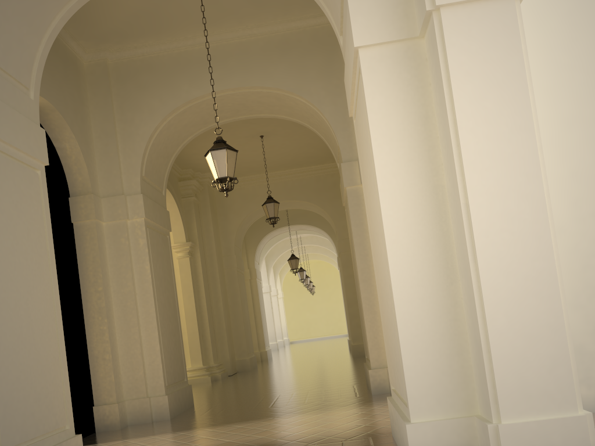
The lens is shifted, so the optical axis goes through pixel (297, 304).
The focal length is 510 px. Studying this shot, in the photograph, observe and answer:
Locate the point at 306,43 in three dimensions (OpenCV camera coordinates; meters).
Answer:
(0.16, -4.56, 8.90)

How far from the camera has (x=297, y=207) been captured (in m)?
18.5

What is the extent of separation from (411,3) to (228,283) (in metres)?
13.8

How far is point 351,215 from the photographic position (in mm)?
8749

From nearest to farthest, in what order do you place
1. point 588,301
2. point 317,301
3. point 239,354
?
point 588,301 → point 239,354 → point 317,301

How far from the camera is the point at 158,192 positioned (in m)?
9.97

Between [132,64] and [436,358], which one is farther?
[132,64]

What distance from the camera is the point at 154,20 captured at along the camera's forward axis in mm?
8332

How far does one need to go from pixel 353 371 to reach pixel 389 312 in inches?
321

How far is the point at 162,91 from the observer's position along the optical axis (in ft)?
29.7

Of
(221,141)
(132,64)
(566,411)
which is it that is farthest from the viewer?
(132,64)

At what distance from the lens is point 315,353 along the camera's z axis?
21.9m

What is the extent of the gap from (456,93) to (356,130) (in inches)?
69.1

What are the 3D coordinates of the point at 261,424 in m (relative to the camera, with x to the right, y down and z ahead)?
(-0.51, 1.71, 7.22)

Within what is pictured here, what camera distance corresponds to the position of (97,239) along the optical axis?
8.66 metres

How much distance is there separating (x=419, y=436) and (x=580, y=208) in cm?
324

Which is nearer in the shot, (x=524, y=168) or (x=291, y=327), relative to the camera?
(x=524, y=168)

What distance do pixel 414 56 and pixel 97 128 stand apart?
21.8 ft

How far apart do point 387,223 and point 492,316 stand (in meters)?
1.13

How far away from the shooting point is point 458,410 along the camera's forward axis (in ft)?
13.5

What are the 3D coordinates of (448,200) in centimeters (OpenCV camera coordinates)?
(124, -86, 418)

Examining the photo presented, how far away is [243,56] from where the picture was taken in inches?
353
